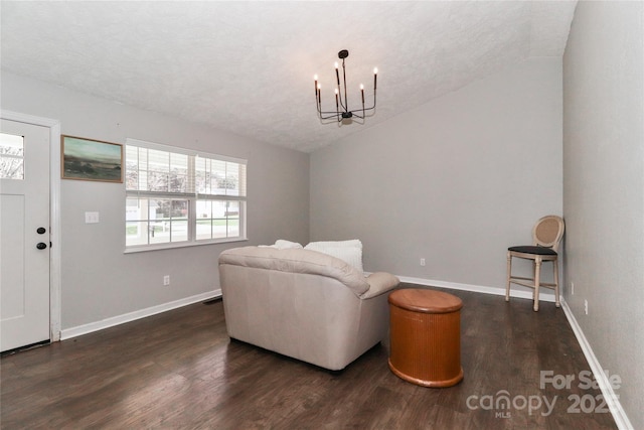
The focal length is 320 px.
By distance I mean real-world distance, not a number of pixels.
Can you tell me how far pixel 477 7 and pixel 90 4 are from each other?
341cm

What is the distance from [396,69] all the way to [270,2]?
1997 millimetres

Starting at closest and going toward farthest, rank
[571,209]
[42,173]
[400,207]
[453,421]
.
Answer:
[453,421] < [42,173] < [571,209] < [400,207]

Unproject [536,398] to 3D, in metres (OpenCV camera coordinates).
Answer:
(1.39, 1.19, 2.05)

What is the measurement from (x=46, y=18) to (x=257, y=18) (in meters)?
1.54

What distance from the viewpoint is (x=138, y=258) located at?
3.60 metres

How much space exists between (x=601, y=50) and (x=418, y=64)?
6.88 ft

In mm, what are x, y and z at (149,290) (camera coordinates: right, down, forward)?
(-2026, 886, 3701)

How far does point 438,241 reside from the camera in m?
5.05

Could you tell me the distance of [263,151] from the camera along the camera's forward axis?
5270mm

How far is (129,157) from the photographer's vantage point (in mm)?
3527

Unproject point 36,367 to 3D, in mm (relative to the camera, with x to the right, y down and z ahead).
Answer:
(-2238, 1192, 2473)

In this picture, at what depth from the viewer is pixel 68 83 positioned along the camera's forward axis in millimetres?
2959

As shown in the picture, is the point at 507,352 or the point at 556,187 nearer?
the point at 507,352

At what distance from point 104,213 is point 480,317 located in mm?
4263

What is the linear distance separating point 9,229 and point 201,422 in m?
2.44

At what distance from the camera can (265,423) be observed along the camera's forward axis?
1.80 m

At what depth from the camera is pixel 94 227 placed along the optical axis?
10.6 ft

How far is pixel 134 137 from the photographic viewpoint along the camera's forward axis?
11.6 ft

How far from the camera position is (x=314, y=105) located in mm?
4555

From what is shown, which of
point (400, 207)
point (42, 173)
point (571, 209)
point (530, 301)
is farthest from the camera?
point (400, 207)

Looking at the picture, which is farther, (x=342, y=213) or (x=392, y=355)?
(x=342, y=213)
